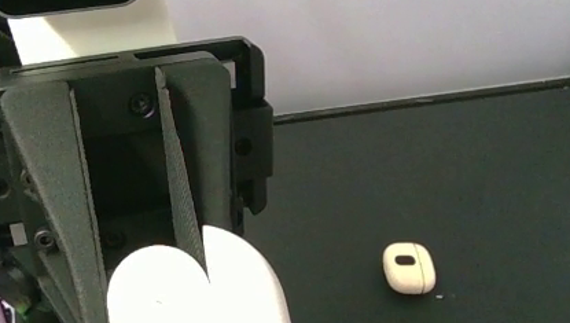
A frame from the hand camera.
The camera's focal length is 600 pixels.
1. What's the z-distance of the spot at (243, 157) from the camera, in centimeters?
20.2cm.
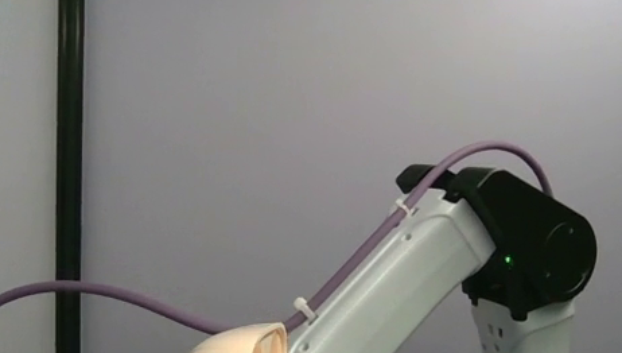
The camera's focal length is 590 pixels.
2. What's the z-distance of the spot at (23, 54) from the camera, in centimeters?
90.0cm.
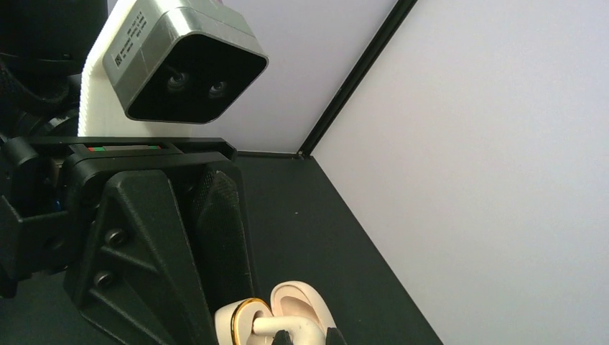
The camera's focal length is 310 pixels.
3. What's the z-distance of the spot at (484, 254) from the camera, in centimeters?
62.8cm.
